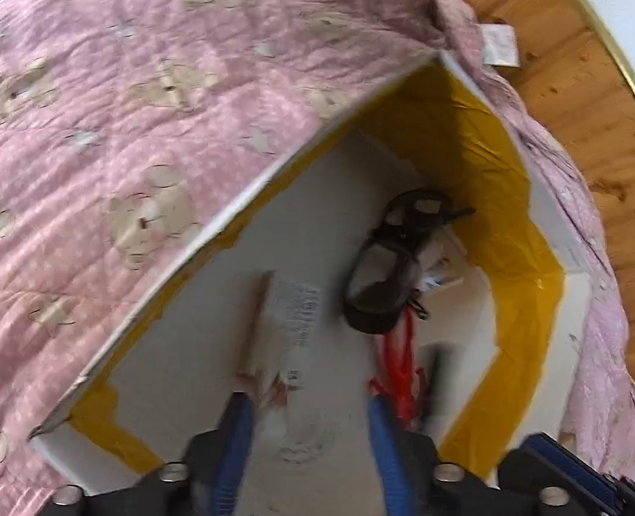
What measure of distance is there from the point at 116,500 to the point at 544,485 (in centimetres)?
13.3

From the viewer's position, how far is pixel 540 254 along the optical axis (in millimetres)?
280

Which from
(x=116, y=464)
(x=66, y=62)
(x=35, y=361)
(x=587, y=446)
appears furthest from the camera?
(x=587, y=446)

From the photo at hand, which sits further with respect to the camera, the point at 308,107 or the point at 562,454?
the point at 308,107

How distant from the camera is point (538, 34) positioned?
36.4 centimetres

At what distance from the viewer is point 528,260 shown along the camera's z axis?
29.4cm

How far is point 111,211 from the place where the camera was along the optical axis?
0.657ft

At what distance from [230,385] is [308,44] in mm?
309

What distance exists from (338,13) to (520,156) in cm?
25.2

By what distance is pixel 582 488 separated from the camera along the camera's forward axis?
81mm

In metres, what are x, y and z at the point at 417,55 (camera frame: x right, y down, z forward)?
(0.122, -0.254, 0.390)

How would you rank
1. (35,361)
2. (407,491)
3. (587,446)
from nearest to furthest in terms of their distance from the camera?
(407,491) → (35,361) → (587,446)

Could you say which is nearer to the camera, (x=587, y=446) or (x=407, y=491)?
(x=407, y=491)

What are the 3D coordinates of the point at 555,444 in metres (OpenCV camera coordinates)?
(0.104, 0.076, 0.117)

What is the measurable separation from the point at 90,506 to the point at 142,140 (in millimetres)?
226

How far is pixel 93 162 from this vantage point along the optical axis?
8.06 inches

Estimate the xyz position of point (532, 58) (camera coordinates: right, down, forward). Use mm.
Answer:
(300, -293, 395)

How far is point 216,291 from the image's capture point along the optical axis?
0.216 m

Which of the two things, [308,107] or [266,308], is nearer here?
[266,308]

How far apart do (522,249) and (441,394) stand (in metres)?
0.148

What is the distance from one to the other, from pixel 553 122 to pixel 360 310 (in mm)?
445

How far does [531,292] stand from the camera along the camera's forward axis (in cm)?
29.6

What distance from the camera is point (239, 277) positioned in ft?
0.739
